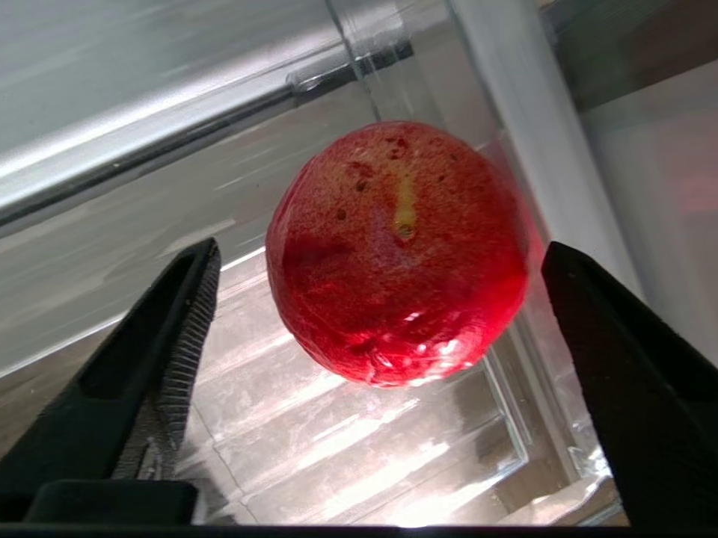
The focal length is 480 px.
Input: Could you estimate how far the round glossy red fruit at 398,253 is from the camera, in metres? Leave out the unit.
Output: 0.113
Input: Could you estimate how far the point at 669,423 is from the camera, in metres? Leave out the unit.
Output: 0.076
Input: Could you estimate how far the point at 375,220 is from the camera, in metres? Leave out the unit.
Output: 0.115
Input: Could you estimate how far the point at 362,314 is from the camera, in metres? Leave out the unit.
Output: 0.115
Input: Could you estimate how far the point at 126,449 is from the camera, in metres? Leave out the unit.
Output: 0.067
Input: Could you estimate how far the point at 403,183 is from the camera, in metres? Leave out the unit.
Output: 0.117
